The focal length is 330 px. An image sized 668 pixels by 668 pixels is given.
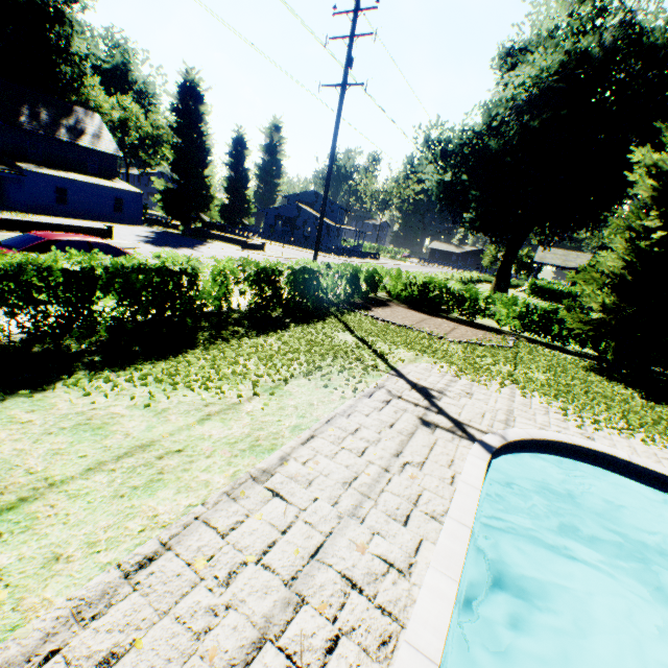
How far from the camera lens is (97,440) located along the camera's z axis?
4.35 m

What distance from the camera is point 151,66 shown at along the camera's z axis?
63.2 m

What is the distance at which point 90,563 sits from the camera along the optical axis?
293 centimetres

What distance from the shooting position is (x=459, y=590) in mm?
6535

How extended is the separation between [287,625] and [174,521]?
1526 millimetres

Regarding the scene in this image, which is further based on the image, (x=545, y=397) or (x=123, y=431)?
(x=545, y=397)

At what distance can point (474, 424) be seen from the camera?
22.1 feet

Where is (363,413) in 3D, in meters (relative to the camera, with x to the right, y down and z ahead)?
(0.56, 1.51, 6.30)

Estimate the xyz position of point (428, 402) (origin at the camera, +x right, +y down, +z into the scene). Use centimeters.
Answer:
(207, 150, 731)

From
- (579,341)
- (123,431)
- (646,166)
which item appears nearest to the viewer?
(123,431)

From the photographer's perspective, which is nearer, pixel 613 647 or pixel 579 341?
pixel 613 647

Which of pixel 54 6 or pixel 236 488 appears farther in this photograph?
pixel 54 6

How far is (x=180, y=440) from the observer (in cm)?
464

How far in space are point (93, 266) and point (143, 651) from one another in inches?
257

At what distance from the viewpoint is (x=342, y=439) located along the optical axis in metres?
5.38

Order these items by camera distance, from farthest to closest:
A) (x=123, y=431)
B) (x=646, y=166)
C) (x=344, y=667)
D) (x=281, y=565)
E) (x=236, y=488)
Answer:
(x=646, y=166)
(x=123, y=431)
(x=236, y=488)
(x=281, y=565)
(x=344, y=667)

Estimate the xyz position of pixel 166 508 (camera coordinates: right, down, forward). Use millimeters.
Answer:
(-1798, 1876, 3584)

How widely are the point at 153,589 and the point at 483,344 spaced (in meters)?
12.8

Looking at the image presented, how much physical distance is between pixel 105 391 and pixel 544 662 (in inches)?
334

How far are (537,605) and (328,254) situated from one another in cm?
4489

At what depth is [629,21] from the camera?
1964cm

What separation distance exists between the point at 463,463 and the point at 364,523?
2283 mm

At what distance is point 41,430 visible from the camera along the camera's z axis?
14.3 ft
